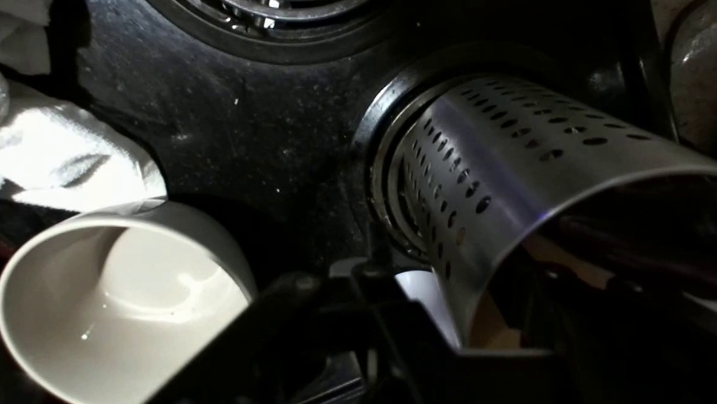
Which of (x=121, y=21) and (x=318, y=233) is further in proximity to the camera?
(x=318, y=233)

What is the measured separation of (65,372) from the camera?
0.299 metres

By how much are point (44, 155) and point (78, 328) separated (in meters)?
0.128

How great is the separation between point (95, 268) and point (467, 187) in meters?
0.279

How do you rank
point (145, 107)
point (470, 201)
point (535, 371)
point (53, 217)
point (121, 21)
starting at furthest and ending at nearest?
point (53, 217), point (145, 107), point (121, 21), point (470, 201), point (535, 371)

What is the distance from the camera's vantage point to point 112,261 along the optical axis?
332 mm

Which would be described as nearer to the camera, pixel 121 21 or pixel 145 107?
pixel 121 21

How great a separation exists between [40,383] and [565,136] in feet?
1.104

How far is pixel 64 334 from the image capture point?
306 mm

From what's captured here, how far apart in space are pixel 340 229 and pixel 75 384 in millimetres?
209

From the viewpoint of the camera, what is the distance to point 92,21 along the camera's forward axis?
0.907ft

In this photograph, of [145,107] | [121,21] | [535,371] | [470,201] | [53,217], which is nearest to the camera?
[535,371]

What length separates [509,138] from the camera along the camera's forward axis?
0.646 ft

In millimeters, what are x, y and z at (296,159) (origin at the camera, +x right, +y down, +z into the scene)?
(-45, -31, 325)

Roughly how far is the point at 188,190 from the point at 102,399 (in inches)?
6.04

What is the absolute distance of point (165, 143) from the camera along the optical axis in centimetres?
31.2

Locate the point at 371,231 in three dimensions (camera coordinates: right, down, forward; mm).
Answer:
(10, 23, 351)

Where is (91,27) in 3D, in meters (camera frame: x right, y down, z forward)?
(-0.166, -0.109, 0.278)

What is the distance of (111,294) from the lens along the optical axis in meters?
0.341

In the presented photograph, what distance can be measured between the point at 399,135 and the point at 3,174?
25.2 cm

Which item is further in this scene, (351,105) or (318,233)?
(318,233)

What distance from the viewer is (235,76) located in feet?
0.972

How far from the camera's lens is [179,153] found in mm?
316
